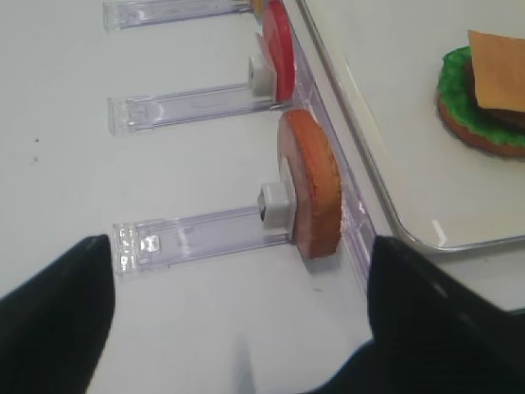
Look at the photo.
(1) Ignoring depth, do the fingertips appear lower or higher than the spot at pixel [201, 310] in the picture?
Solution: The fingertips are higher in the picture.
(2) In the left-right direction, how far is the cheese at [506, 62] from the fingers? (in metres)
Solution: About 0.216 m right, I think.
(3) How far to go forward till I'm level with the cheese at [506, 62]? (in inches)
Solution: 10.5 in or so.
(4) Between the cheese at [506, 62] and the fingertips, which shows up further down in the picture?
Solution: The fingertips are further down in the picture.
